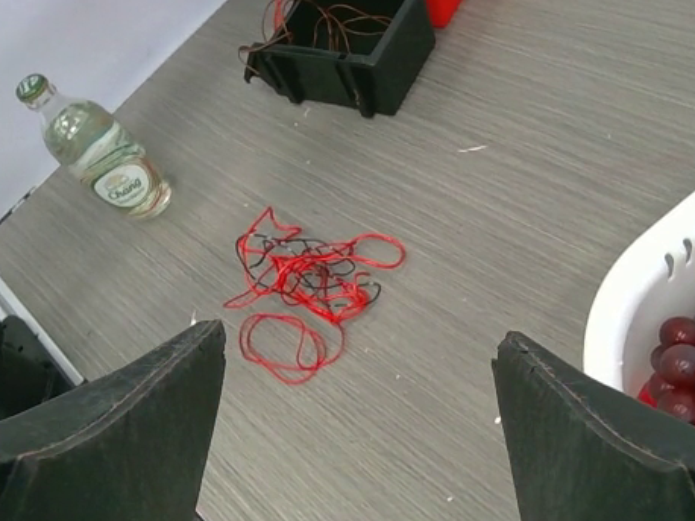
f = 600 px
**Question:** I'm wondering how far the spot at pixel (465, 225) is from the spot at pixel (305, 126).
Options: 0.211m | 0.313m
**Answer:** 0.211m

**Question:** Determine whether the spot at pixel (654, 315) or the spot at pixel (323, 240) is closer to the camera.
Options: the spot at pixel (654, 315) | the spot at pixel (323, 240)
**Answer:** the spot at pixel (654, 315)

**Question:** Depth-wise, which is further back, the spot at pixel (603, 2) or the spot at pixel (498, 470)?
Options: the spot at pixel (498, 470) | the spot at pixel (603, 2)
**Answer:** the spot at pixel (603, 2)

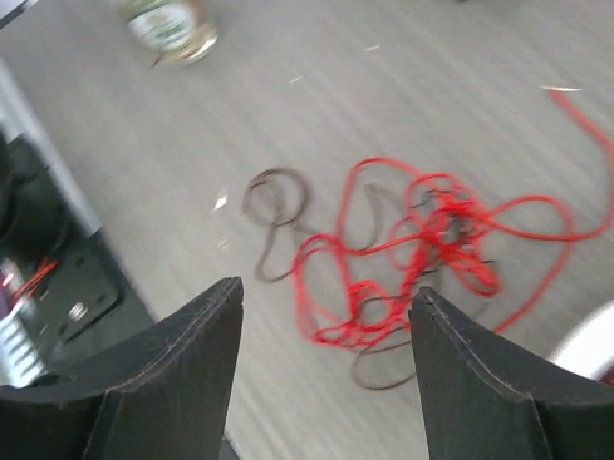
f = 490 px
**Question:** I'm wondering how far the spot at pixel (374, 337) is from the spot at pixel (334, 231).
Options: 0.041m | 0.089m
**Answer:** 0.089m

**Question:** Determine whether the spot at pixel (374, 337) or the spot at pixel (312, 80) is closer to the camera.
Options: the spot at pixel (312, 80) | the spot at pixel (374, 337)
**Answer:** the spot at pixel (374, 337)

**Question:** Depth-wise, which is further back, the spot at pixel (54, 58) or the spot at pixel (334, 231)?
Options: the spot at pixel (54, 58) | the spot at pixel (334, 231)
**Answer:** the spot at pixel (54, 58)

